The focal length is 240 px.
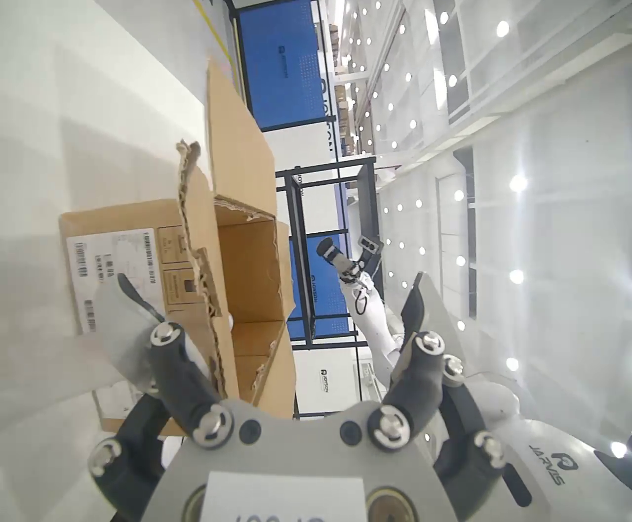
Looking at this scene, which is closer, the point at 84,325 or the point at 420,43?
the point at 84,325

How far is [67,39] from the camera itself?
21.3 cm

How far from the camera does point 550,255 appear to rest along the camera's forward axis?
12.443ft

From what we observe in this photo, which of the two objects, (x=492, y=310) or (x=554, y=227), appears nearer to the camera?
(x=554, y=227)

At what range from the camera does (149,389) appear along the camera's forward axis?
0.077 meters

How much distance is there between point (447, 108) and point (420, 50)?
1148 millimetres

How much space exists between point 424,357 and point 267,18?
13.019 ft

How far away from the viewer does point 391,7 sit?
141.88 inches

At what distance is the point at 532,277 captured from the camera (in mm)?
4082

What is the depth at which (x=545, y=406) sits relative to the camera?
12.034 ft

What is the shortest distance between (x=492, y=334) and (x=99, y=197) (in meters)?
6.307

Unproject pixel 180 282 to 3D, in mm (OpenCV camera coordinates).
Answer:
(-105, 15, 203)

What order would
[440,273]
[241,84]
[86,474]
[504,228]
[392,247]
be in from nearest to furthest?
[86,474] < [241,84] < [504,228] < [440,273] < [392,247]

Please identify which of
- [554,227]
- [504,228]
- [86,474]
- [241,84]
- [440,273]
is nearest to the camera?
[86,474]

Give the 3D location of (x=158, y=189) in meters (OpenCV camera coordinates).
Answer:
(-0.225, -0.119, 0.363)

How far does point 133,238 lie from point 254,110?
3281 mm

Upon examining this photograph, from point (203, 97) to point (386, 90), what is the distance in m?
4.766

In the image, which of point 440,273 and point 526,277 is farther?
point 440,273

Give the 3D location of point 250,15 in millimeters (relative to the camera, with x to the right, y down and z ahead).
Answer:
(-626, -3010, 2652)

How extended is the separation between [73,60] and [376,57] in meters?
5.721

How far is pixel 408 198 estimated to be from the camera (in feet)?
19.555

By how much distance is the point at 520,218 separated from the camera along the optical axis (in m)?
4.109

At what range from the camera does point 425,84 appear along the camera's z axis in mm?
4323
